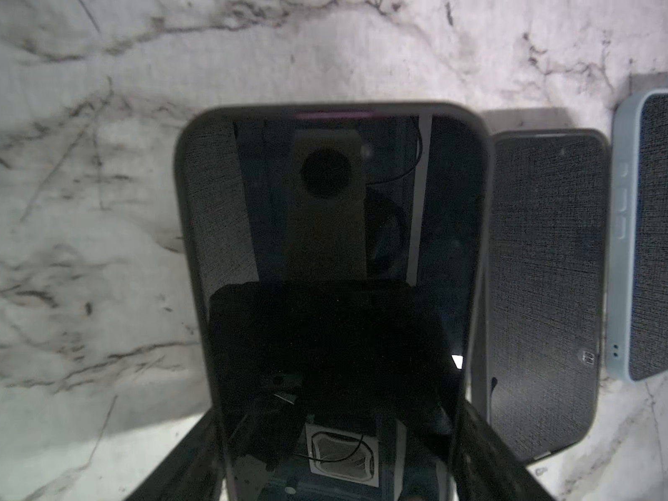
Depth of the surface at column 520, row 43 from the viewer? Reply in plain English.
I'd say 0.128 m.
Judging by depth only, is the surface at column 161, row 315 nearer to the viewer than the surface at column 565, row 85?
Yes
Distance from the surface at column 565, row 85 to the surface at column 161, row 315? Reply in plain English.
The distance is about 0.199 m.
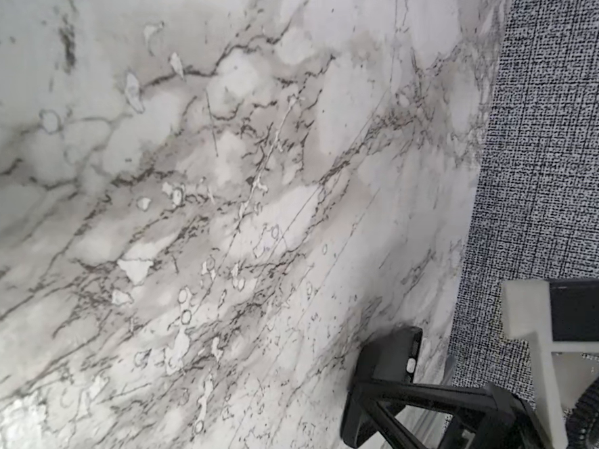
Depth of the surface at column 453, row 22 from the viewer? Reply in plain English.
I'd say 0.376 m.
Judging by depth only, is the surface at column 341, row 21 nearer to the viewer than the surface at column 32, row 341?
No
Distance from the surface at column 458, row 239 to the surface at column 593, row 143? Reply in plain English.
The distance is about 0.189 m.
